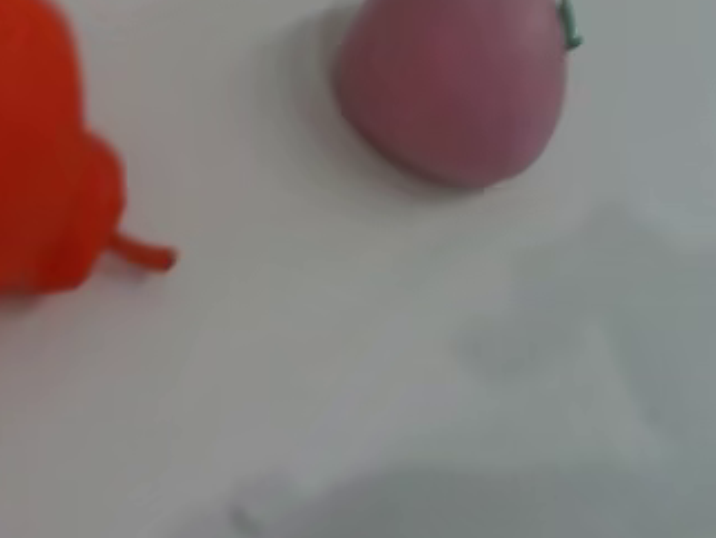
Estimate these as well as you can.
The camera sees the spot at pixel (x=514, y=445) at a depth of 12.9 in.
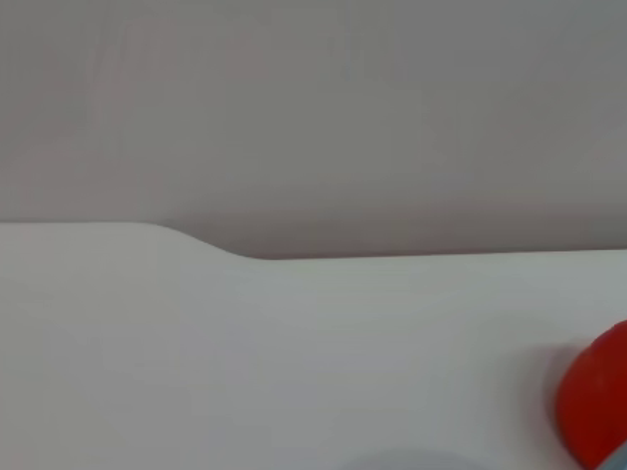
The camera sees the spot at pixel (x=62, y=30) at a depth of 12.3 in.
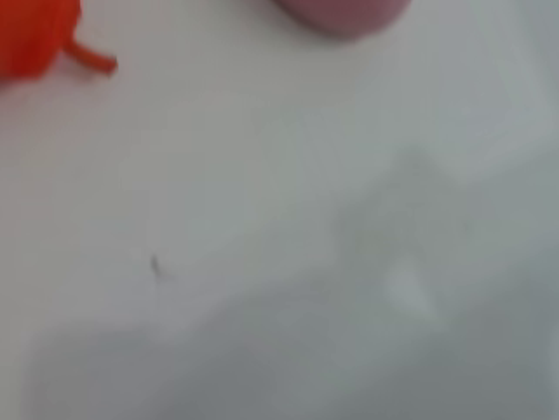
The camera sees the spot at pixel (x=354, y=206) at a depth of 13.3 in.
